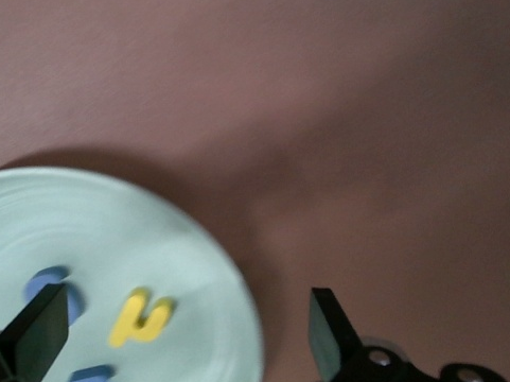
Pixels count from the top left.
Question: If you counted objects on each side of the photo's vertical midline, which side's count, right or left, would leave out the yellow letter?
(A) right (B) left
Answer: (A)

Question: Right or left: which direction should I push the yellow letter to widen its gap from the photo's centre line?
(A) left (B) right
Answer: (A)

